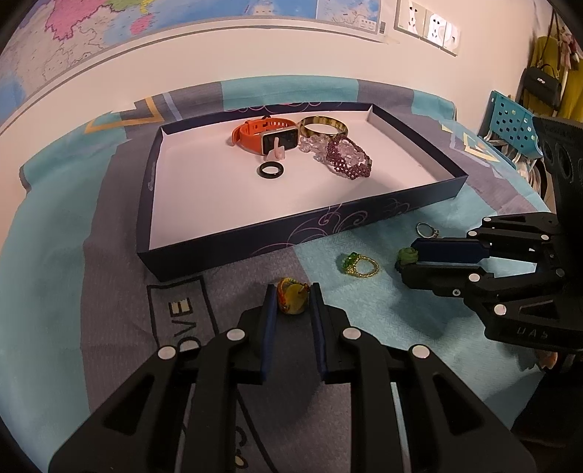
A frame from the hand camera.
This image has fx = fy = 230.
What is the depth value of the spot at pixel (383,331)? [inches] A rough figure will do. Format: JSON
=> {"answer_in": 5}
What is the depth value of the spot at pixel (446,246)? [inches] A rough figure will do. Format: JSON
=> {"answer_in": 5}
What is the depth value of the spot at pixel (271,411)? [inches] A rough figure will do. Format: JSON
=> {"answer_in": 3}
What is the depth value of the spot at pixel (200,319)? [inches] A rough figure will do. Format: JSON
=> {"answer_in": 5}
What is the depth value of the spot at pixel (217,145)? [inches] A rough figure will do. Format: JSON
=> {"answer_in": 9}
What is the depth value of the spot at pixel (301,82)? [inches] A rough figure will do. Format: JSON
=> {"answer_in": 13}
